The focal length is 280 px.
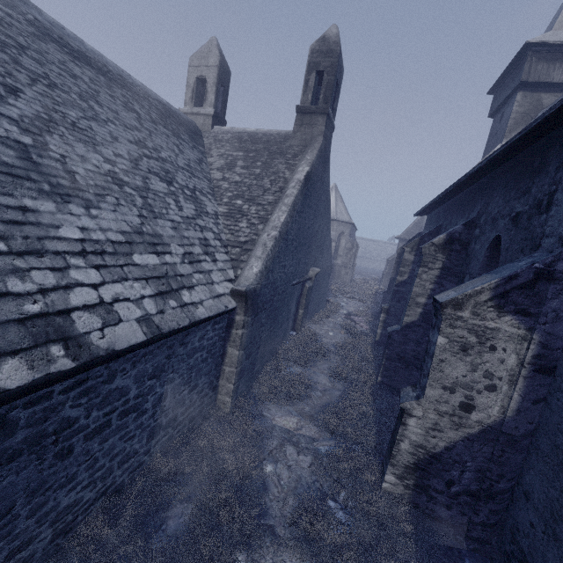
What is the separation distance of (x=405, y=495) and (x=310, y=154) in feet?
33.6

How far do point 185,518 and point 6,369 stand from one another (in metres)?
3.57

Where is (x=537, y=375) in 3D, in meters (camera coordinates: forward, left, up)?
(4.16, -3.79, -1.38)

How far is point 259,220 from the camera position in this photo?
8.51 meters

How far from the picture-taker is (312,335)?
1338 cm

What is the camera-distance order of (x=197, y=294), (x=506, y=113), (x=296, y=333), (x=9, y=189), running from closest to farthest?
(x=9, y=189) < (x=197, y=294) < (x=296, y=333) < (x=506, y=113)

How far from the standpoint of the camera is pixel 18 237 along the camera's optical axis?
323 cm

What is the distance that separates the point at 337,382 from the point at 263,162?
8442 millimetres

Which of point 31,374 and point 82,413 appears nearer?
point 31,374

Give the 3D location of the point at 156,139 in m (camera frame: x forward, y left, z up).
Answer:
(8.23, 3.67, 4.16)

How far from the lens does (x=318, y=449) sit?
6.27 meters

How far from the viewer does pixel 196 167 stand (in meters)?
9.69

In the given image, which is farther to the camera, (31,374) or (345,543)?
(345,543)

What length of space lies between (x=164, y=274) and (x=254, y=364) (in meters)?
4.10

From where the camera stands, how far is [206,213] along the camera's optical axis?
8047mm

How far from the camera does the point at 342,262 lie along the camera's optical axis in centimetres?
3516

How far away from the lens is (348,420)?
7145 millimetres

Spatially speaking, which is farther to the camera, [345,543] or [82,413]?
[345,543]

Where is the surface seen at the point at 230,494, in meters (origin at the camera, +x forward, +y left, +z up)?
(4.46, 0.80, -3.38)

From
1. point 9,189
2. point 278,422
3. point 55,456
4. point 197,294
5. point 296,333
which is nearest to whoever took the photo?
point 55,456

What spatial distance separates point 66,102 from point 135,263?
3.96m

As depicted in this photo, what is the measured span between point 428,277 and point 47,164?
359 inches

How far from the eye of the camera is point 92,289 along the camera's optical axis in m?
3.62
